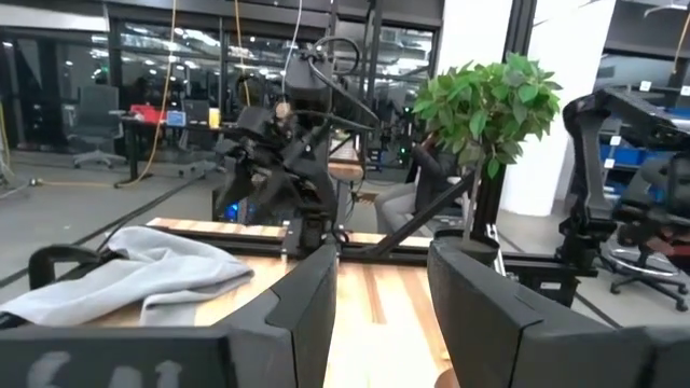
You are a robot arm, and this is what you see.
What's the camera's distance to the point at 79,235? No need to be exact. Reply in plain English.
Approximately 2.8 metres.
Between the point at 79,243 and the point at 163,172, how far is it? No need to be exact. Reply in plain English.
Looks like 2.3 metres.
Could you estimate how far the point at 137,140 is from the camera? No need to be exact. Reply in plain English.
Roughly 4.6 metres from the viewpoint.
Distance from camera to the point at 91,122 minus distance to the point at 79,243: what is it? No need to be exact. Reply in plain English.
Around 2.0 metres deeper.
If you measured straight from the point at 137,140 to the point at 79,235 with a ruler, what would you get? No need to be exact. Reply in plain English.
The distance is about 2.2 metres.
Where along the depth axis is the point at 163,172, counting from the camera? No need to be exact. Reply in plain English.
Depth: 4.8 metres.
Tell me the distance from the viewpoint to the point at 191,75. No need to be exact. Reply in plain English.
It's about 4.5 metres away.
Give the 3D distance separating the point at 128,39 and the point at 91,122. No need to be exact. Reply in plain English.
They're about 1.2 metres apart.
